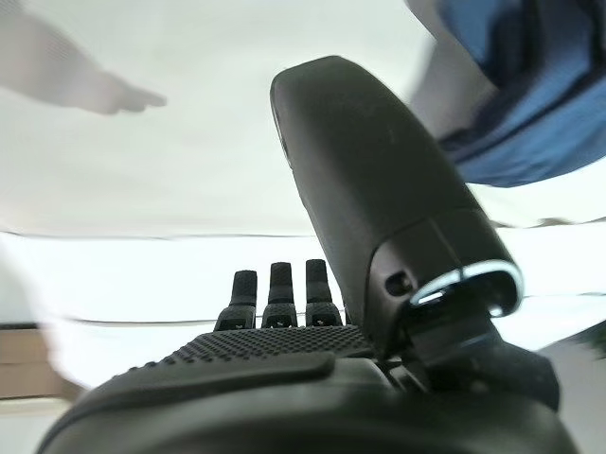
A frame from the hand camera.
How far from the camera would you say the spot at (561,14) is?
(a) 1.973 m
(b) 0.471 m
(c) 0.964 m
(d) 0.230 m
d
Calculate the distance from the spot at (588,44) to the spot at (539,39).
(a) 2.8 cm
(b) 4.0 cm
b
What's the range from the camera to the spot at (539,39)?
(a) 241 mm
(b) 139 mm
a
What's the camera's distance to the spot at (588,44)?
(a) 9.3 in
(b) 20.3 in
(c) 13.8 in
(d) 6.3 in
a
